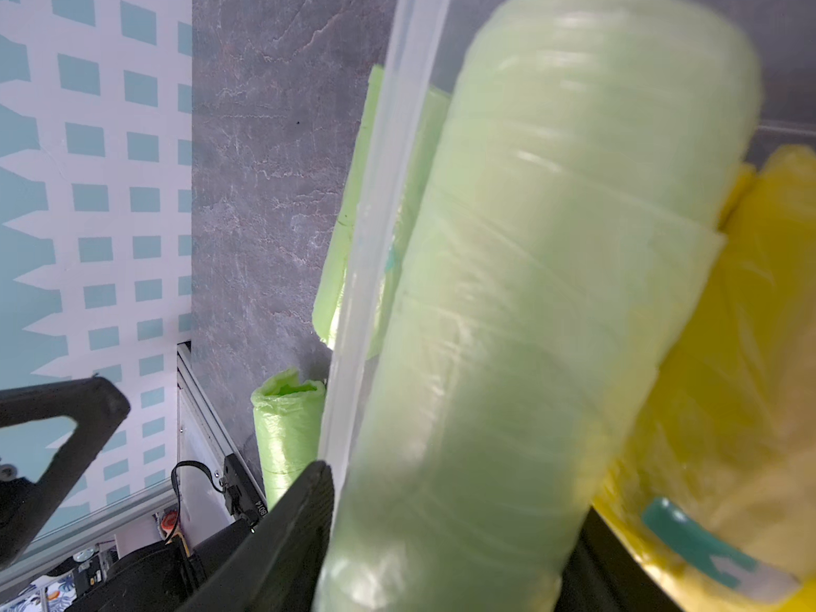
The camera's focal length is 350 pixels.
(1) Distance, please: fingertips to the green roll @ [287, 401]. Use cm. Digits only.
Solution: 18.1
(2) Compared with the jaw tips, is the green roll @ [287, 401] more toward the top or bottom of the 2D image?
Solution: top
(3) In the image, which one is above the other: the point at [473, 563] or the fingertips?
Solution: the fingertips
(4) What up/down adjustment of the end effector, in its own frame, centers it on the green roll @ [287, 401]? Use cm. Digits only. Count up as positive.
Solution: -8.8
